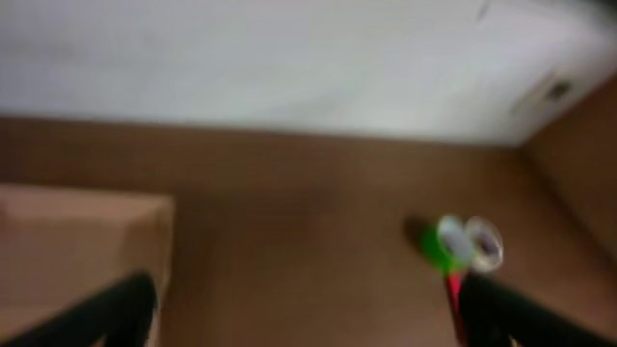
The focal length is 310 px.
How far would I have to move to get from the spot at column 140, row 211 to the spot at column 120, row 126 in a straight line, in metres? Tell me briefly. About 0.182 metres.
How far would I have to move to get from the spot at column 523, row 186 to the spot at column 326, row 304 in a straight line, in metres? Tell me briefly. About 0.706 metres.
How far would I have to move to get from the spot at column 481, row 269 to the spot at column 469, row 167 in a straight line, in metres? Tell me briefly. About 0.300 metres.
